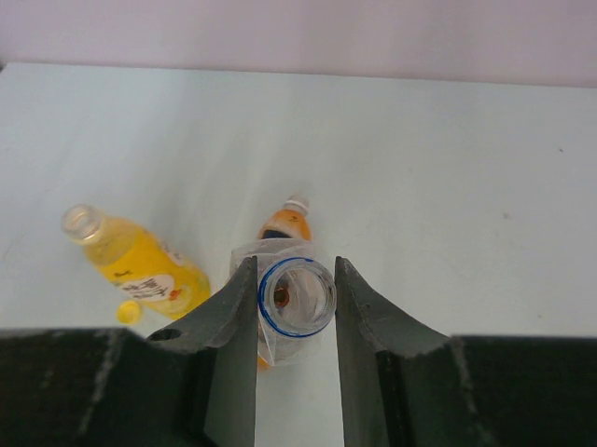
camera depth of the surface at (362,218):
484 mm
distance from camera to the surface at (217,17):
561 mm
3D dist the surface at (217,17) to the surface at (362,218):
386 mm
depth to the surface at (61,133):
624 mm
distance from the surface at (143,142) to the surface at (258,142):
195 mm
